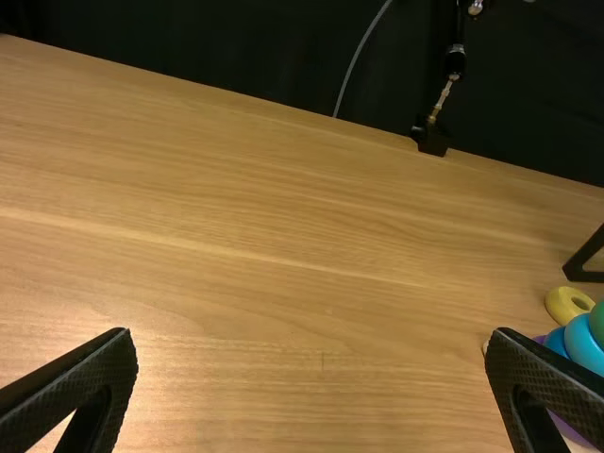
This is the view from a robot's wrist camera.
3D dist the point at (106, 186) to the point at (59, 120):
128 mm.
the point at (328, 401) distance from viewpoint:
231 mm.
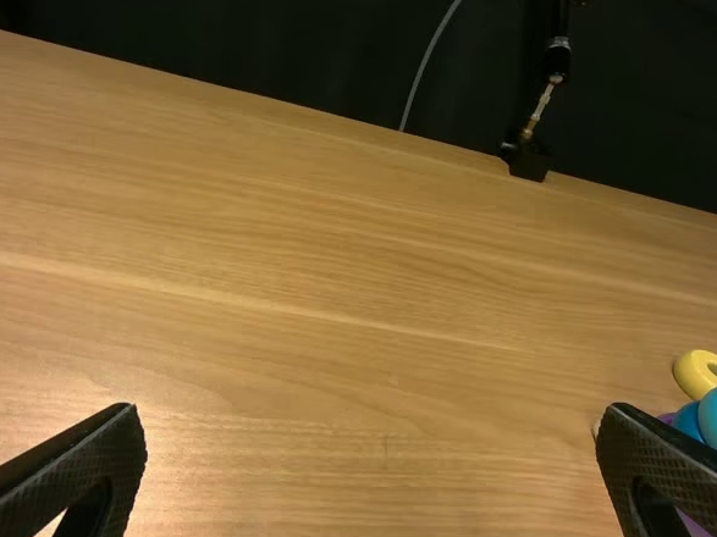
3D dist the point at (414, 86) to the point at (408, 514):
550 mm.
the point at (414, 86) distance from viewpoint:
637 mm.
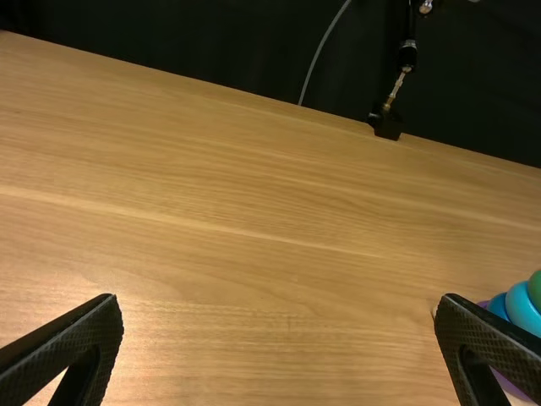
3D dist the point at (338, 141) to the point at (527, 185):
383 mm.
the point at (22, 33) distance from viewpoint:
588 mm.
